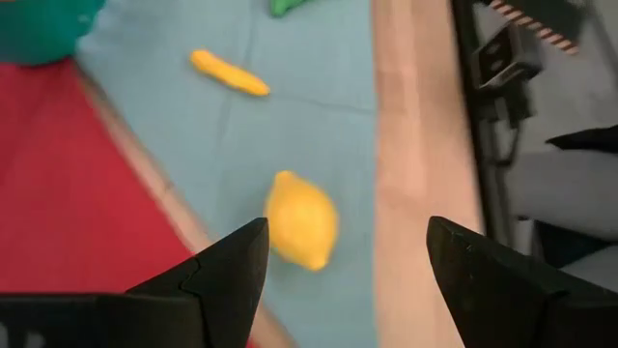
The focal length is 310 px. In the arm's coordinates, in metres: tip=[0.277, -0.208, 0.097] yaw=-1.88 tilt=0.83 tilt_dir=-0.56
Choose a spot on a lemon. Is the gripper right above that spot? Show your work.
Lemon: pixel (301, 219)
Where the gripper would land: (295, 268)
Gap right in the picture ~ 0.000 m
Gap up in the picture ~ 0.024 m
Picture right, in the arm's axes = (cos(yaw), sin(yaw)) = (cos(-1.88), sin(-1.88)) = (-0.304, -0.953)
Picture up, in the arm's axes = (-sin(yaw), cos(yaw)) = (0.953, -0.304)
Move = gap right * picture right + gap up * picture up = 0.000 * (-0.304, -0.953) + 0.024 * (0.953, -0.304) = (0.023, -0.007) m
Target = tip + move = (0.277, -0.208) + (0.023, -0.007) = (0.300, -0.215) m
Distance to move = sqrt(0.023**2 + (-0.007)**2) = 0.024 m
Lined up (within 0.02 m)? 0.024 >= 0.02, so no
